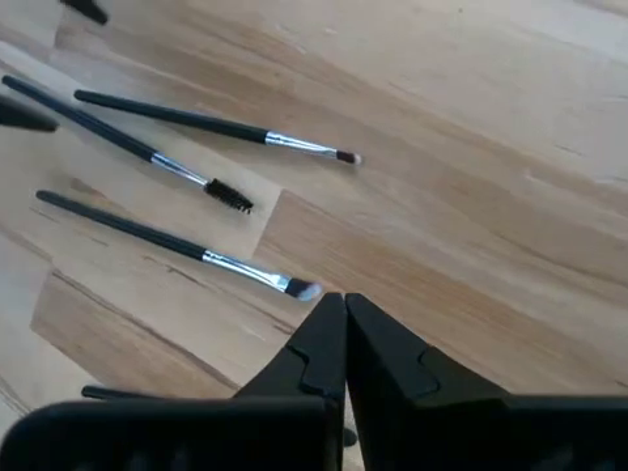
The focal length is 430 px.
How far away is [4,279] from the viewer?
9.04 inches

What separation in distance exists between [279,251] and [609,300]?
120mm

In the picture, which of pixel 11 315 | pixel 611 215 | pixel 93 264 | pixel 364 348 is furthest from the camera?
pixel 11 315

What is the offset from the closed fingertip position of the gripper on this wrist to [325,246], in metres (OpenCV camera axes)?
(-0.004, -0.014, 0.063)

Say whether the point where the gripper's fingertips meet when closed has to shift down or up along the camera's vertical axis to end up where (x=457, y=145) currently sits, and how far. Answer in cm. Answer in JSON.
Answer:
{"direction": "up", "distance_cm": 5.1}

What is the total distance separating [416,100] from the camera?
0.157m

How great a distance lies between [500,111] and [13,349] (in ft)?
0.879

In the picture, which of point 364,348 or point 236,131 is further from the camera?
point 236,131

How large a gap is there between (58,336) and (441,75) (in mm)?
222

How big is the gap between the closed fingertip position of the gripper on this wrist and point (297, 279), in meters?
0.069

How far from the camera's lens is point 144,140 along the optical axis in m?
0.195

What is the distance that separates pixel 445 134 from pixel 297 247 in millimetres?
72

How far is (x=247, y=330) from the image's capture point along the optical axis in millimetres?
185

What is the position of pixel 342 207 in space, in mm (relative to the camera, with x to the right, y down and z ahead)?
(11, -11, 169)

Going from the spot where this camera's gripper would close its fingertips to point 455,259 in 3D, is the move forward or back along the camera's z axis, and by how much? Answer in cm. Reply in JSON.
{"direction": "forward", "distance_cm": 4.8}

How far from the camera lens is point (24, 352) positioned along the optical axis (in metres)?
0.229

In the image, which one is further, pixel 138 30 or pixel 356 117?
pixel 138 30

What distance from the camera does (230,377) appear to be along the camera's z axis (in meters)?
0.189

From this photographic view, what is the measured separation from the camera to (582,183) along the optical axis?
14.3 centimetres

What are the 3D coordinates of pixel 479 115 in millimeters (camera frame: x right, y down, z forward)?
(59, -43, 151)

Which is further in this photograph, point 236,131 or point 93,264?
point 93,264

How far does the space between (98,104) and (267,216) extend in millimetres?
102

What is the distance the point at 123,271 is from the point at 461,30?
0.179 m

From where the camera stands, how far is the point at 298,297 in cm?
17.5

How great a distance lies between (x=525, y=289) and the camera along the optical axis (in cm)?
15.0

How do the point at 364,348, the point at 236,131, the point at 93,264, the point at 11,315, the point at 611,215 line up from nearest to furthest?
1. the point at 364,348
2. the point at 611,215
3. the point at 236,131
4. the point at 93,264
5. the point at 11,315

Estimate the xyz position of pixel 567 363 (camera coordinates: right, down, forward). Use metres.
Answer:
(0.088, 0.044, 0.148)
